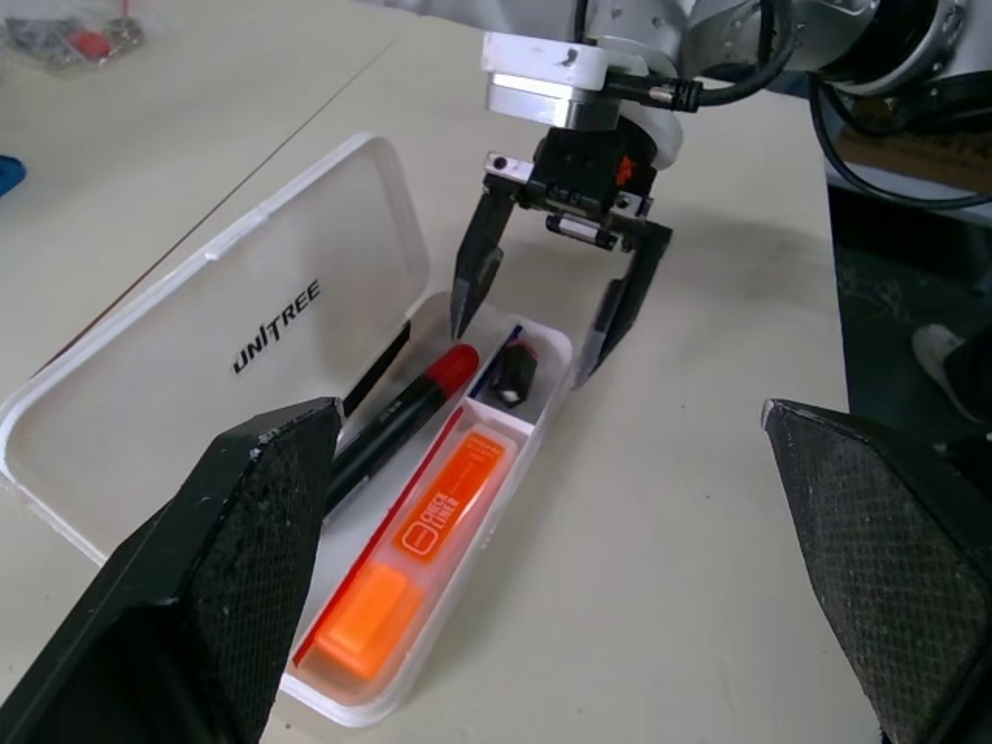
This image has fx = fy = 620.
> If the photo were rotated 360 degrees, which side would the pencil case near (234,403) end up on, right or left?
left
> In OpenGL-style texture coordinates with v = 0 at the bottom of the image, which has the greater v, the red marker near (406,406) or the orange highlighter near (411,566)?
the red marker
